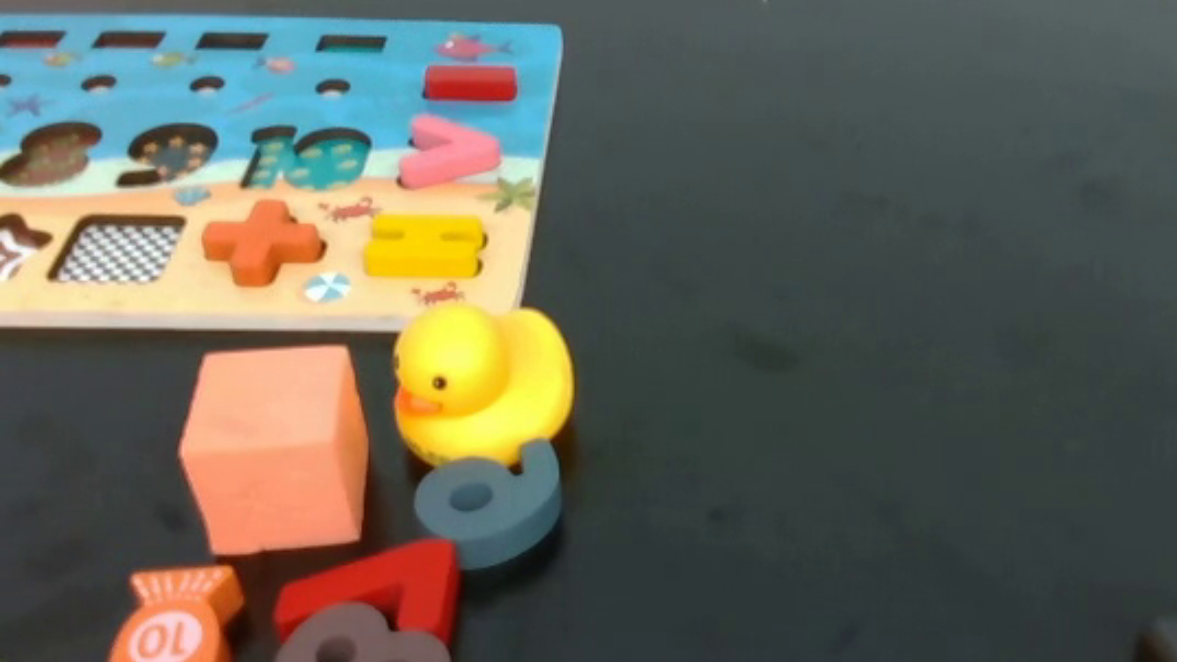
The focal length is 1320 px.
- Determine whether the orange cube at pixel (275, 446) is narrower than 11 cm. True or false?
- true
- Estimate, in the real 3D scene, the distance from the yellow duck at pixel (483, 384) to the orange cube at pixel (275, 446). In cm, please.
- 5.2 cm
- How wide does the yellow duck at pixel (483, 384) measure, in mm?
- 45 mm
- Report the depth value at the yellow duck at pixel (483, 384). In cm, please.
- 33.2 cm
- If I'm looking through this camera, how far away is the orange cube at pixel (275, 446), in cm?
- 30.7 cm
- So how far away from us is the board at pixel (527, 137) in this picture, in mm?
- 454 mm
